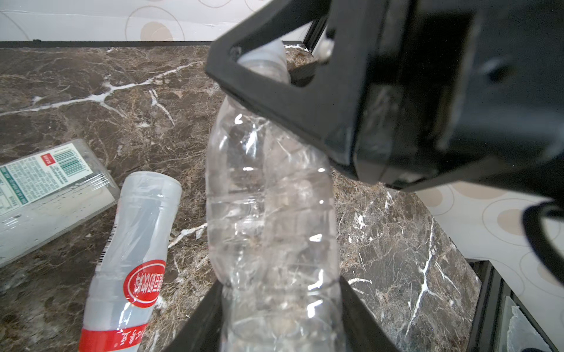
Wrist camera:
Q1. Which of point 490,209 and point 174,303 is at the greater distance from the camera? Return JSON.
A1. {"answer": "point 490,209"}

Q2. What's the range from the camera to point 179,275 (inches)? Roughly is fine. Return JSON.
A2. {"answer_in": 9}

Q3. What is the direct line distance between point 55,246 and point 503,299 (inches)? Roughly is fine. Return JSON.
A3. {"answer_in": 31}

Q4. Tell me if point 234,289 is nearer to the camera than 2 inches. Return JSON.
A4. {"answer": false}

